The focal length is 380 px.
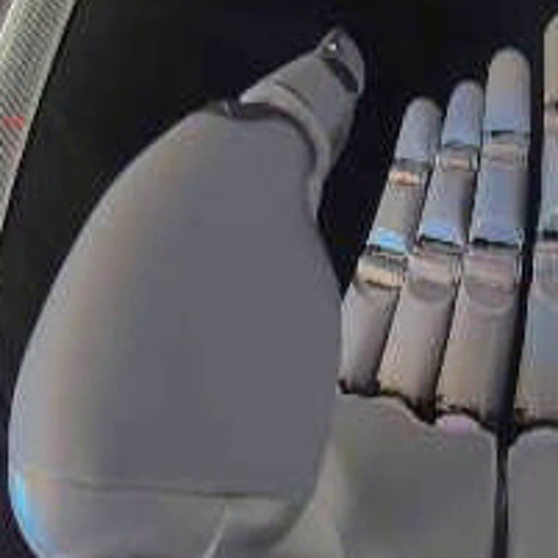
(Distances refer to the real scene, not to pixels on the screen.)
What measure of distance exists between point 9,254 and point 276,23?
116.0 centimetres

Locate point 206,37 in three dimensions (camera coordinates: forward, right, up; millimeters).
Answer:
(821, -182, 462)

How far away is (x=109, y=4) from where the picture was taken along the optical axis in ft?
3.63

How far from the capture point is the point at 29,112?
50.24 inches

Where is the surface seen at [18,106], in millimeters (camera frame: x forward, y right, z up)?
(1247, -1074, 500)

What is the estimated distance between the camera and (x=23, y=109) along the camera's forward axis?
1.26 metres

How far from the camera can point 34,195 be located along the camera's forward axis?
115.1 centimetres

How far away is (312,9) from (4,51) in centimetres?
133.8

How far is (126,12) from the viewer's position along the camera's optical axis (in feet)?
3.38

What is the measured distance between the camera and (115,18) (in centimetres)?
106.6

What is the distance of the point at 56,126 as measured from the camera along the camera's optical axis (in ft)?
3.75

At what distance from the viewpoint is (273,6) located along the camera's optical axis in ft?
2.40

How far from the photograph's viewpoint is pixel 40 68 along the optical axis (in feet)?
4.16

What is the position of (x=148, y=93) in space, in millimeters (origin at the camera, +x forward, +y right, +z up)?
(900, -349, 378)
